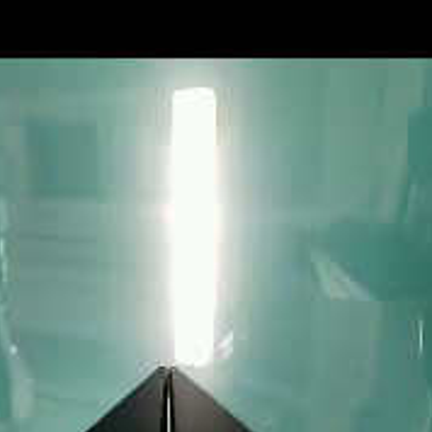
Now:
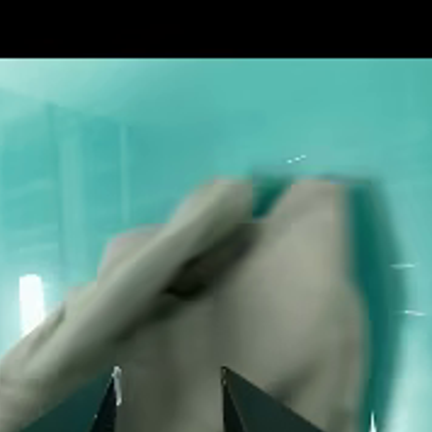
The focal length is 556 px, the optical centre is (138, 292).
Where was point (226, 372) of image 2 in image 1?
on the gripper
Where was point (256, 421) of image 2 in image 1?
on the gripper
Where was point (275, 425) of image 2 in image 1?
on the gripper
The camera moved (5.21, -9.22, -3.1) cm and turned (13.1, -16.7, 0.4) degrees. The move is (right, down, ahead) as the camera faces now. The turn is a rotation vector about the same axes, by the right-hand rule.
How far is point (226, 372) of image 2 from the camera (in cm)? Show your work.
Match in image 1: it moves with the camera, so can't triangulate
Depth by eye ≈ 15.9 cm
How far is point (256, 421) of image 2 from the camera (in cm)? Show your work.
Match in image 1: it moves with the camera, so can't triangulate
Depth by eye ≈ 12.4 cm
